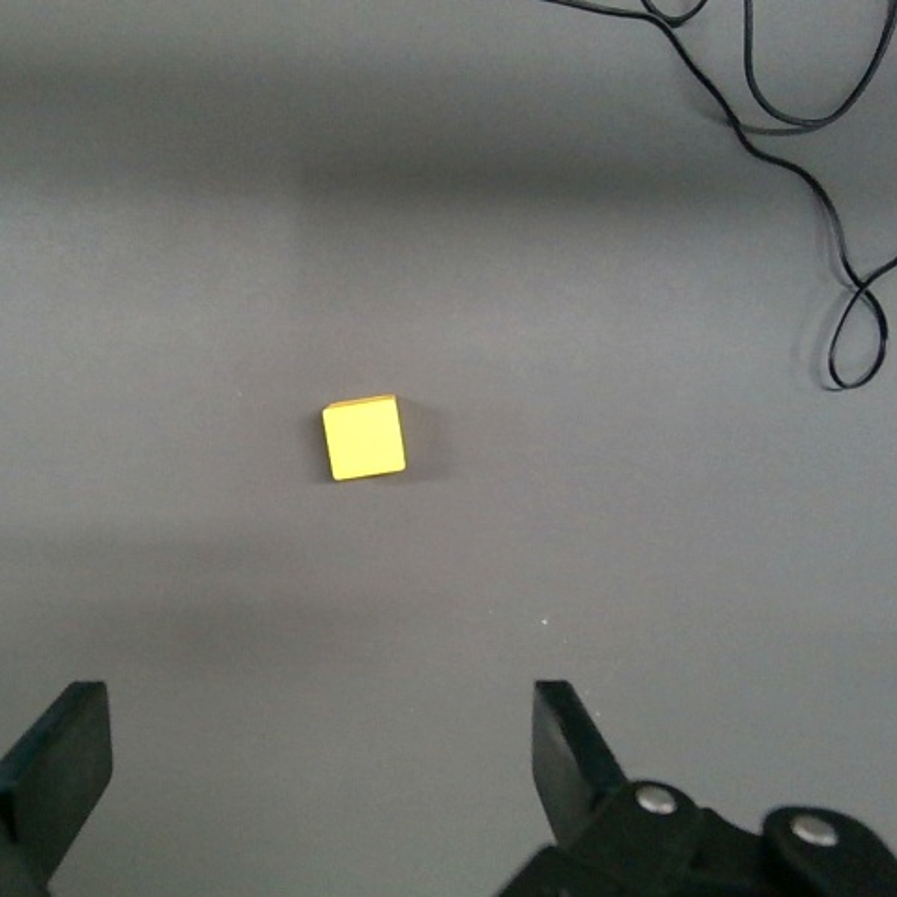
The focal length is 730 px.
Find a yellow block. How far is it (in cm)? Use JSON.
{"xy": [363, 434], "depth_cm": 49.2}
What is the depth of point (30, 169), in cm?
53.2
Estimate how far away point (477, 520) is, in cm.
54.9
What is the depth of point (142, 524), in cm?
56.3
